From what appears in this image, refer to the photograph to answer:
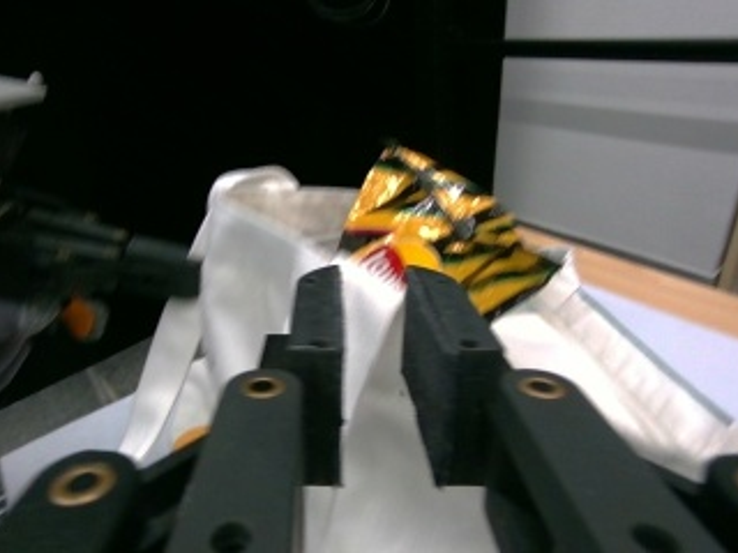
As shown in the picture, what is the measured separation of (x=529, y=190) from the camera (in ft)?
5.575

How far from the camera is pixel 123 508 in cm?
5.0

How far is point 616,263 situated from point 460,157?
1063 millimetres

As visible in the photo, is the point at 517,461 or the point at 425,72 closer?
the point at 517,461

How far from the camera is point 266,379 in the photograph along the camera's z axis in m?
0.070

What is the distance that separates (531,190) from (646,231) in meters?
0.366

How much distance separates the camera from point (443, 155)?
1.547m

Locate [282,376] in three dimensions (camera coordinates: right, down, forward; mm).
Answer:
(-12, 14, 71)

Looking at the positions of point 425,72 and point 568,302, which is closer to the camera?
point 568,302

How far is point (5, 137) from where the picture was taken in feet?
0.682

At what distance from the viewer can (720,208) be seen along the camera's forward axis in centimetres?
133.3

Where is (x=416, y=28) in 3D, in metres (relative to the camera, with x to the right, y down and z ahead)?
(0.129, -0.688, 1.398)

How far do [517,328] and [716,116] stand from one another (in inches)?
48.85

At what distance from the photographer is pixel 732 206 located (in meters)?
1.311

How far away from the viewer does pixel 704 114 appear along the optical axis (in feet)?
4.158

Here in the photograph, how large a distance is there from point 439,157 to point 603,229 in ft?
1.788

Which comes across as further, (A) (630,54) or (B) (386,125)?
(B) (386,125)

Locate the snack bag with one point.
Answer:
(432, 226)
